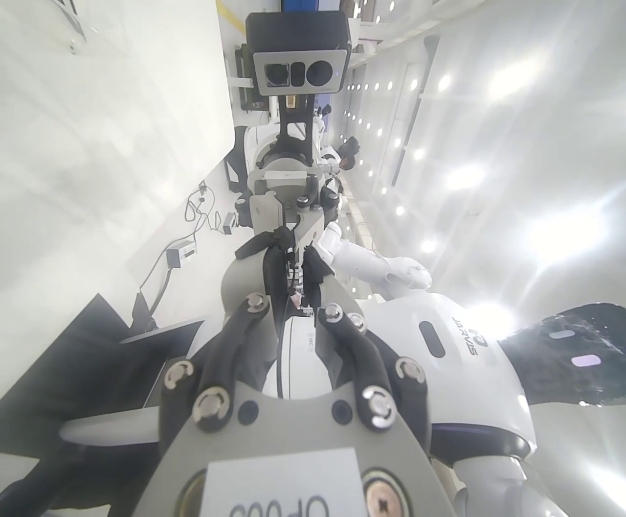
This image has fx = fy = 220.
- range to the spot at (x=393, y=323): 0.4 m
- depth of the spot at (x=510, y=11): 3.3 m
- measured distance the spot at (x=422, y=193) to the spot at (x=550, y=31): 2.6 m
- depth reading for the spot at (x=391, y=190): 5.8 m
